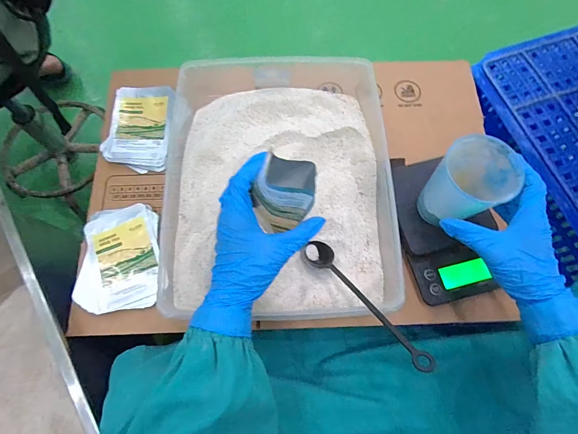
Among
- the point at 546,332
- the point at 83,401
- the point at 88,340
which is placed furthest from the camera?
the point at 88,340

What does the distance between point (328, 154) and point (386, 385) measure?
0.326 metres

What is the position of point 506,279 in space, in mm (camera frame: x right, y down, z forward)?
(220, 63, 349)

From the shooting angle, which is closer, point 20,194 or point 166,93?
point 166,93

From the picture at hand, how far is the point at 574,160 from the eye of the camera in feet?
1.817

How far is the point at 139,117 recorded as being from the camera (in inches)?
21.28

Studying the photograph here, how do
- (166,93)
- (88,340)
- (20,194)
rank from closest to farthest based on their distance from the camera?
(88,340), (166,93), (20,194)

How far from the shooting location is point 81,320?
1.459 feet

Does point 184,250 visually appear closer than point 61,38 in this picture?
Yes

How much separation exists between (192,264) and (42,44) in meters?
0.471

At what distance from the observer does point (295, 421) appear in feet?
1.270

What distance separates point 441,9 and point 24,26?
1591mm

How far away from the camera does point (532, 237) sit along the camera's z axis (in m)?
0.345

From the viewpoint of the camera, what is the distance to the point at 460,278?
449 mm

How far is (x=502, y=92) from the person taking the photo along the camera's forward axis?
597 millimetres

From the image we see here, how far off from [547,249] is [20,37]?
74.3 centimetres

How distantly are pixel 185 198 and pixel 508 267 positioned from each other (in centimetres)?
38.5

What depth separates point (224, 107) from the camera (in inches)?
21.09

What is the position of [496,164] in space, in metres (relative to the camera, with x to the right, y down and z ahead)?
(0.234, -0.059, 0.389)

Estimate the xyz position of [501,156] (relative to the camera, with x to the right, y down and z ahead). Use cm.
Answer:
(23.6, -6.8, 38.3)

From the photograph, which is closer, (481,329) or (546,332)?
(546,332)

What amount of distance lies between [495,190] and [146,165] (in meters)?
0.470

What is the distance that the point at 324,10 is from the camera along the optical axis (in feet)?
4.835
